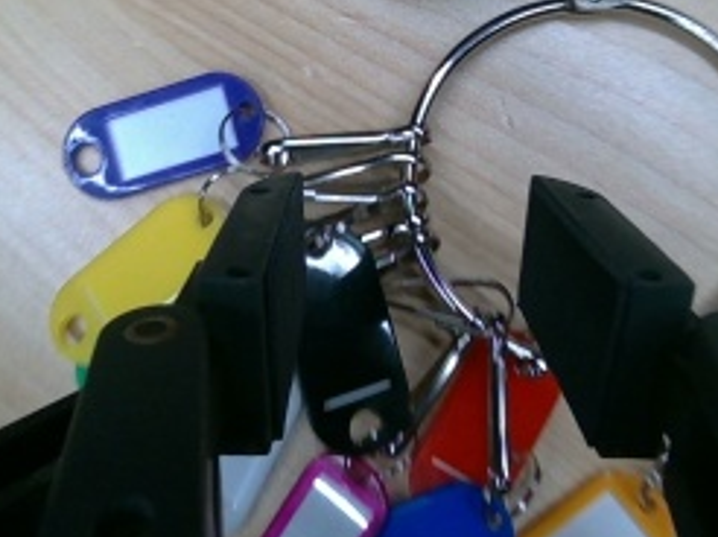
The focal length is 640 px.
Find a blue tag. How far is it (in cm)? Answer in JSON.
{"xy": [161, 129], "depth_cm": 14.2}
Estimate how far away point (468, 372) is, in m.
0.141
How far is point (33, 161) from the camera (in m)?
0.146
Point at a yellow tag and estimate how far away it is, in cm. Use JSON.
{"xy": [132, 278], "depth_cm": 14.0}
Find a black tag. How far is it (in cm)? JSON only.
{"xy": [345, 337], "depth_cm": 12.6}
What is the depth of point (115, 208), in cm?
14.6
